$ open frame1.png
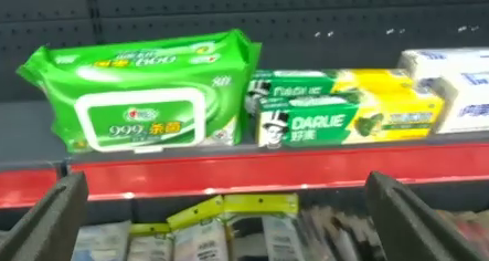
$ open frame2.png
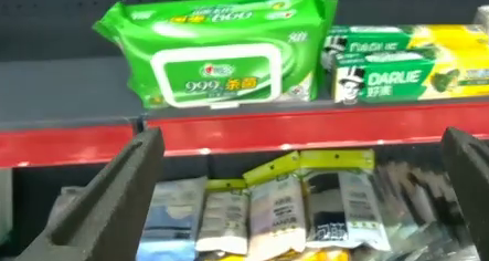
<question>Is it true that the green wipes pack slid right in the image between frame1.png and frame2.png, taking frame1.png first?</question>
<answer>yes</answer>
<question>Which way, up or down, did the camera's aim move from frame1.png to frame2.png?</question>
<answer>down</answer>
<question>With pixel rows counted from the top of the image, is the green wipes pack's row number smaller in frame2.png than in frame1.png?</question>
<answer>yes</answer>
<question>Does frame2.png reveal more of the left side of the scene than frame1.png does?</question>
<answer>yes</answer>
